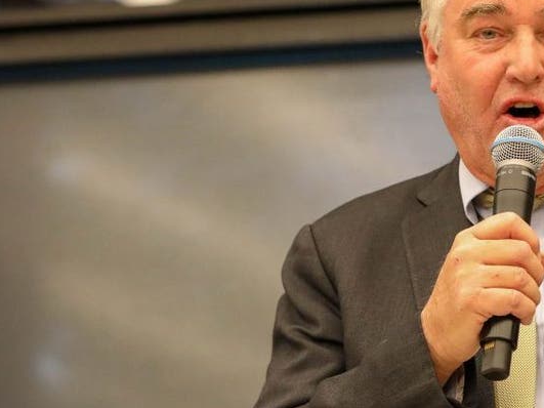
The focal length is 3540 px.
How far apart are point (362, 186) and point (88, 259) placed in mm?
812

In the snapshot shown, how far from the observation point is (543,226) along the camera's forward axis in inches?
204

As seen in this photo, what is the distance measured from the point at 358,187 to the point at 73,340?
2.90ft

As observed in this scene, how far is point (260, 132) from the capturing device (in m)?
8.75

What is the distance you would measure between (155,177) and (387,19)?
0.81 metres

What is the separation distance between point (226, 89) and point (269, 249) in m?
0.45

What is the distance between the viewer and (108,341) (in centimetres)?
885

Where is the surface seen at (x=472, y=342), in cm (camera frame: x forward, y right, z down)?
(449, 25, 18)

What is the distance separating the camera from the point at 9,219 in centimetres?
905

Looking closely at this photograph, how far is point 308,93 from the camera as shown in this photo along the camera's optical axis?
8.71m

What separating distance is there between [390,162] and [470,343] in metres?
4.00

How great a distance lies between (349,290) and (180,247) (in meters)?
3.60

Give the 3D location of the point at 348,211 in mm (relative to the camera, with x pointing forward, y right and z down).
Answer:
(5561, 121, 12)

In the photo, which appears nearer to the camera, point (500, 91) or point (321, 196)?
point (500, 91)

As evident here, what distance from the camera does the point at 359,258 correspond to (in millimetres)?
5315

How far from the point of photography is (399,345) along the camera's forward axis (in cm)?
466

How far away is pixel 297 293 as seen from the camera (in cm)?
538

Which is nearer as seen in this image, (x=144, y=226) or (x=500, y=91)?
(x=500, y=91)

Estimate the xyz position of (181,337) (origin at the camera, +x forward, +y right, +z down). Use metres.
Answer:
(8.73, -0.22, 0.33)

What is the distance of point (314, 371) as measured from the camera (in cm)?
512

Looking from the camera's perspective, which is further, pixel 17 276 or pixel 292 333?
pixel 17 276
